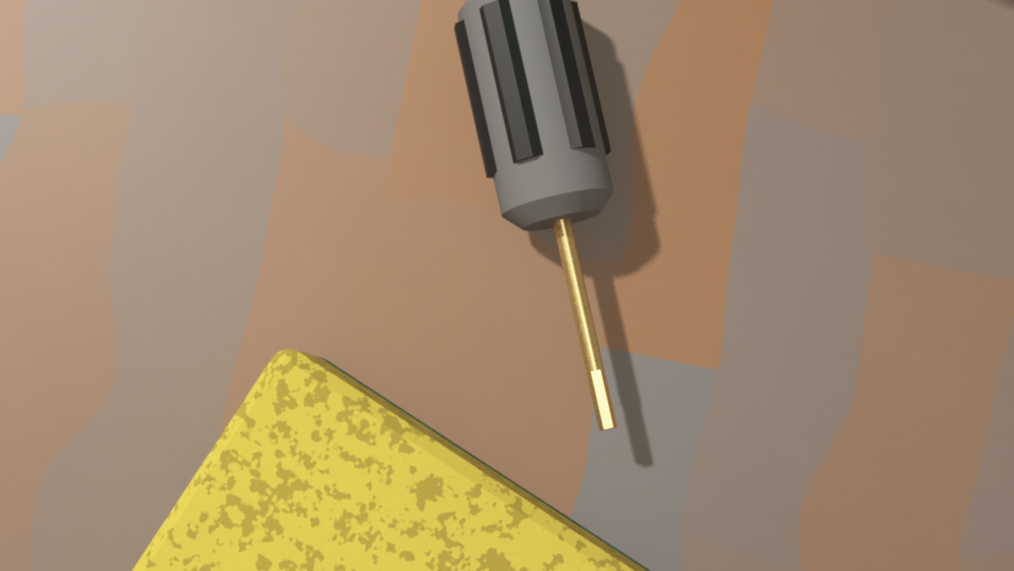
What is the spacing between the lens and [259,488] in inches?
8.08

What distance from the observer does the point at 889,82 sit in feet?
0.792

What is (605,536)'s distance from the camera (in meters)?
0.234

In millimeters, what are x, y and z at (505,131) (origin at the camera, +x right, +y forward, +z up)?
(0, 223, 26)

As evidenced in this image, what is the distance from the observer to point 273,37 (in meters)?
0.244

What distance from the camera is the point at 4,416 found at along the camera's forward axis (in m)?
0.238

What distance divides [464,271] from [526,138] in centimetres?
3.1

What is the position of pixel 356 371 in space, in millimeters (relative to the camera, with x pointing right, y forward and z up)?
(-27, 238, -15)

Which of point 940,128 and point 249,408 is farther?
point 940,128

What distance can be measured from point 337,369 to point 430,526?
37mm

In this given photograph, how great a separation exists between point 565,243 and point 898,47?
7.2 cm

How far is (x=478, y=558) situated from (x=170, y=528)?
0.047 m

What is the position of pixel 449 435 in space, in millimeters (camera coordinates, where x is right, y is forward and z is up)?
(-10, 237, -26)

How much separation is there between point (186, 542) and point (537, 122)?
0.087m

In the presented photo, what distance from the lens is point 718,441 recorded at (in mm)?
236

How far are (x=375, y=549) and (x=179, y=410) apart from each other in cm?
5.4

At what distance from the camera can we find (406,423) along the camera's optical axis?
0.208 metres

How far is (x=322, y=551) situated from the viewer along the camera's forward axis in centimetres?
20.4

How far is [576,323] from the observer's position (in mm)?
227

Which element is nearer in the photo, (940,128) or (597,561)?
(597,561)
